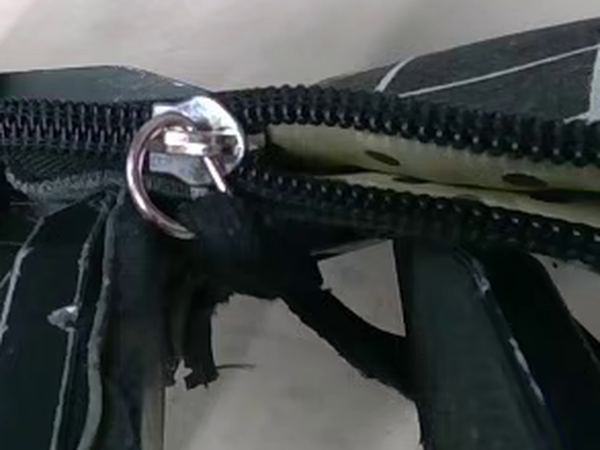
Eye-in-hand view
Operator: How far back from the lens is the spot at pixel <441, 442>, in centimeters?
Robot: about 8.0 cm
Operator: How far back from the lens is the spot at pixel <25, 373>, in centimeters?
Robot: about 6.2 cm
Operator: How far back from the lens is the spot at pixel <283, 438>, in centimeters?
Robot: about 15.9 cm
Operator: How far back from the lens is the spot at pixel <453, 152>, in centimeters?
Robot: about 6.9 cm
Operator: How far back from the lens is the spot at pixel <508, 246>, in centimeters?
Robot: about 7.3 cm
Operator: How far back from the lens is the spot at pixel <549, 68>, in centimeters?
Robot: about 8.2 cm
